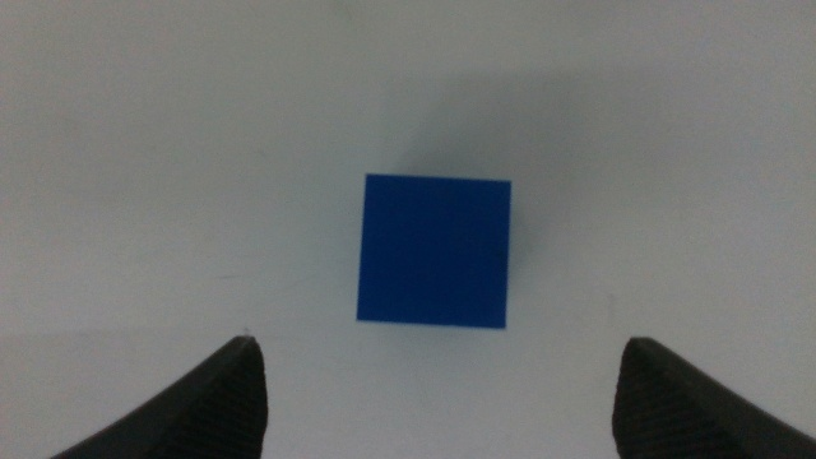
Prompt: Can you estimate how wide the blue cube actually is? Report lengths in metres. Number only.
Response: 0.048

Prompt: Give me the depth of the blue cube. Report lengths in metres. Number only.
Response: 0.187

